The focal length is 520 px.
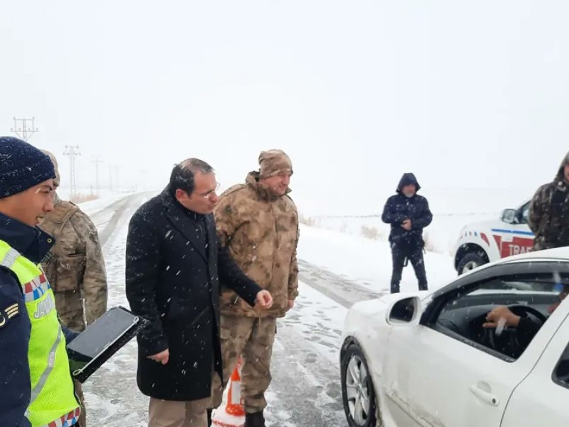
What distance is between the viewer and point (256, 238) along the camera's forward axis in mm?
3398

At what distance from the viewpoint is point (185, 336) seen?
2.71 m

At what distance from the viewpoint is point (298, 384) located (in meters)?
4.56

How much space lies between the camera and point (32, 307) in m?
1.44

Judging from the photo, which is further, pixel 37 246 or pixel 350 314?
pixel 350 314

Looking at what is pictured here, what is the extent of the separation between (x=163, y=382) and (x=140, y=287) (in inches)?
20.5

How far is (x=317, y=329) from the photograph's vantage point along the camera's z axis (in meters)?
6.31

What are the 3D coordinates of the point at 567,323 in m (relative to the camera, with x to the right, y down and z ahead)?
(1.07, 0.42, 2.06)

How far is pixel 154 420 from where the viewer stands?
2.70 metres

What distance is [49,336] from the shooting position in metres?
1.50

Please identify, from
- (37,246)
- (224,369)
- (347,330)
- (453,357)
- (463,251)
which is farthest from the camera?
(463,251)

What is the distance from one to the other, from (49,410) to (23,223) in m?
0.57

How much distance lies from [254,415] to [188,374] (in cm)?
101

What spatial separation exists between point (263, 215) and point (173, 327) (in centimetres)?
103

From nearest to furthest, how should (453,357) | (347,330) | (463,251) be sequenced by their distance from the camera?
(453,357), (347,330), (463,251)

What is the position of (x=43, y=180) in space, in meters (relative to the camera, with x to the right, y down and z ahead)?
(-0.74, -0.10, 1.56)

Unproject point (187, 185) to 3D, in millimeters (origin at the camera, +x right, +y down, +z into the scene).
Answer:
(-507, -146, 2688)

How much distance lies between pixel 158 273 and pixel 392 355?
146 cm

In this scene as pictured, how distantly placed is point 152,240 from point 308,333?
151 inches

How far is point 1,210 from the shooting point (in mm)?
1483

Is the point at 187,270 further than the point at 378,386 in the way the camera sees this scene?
No

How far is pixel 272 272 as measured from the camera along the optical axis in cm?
349

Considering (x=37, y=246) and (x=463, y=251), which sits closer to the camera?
(x=37, y=246)
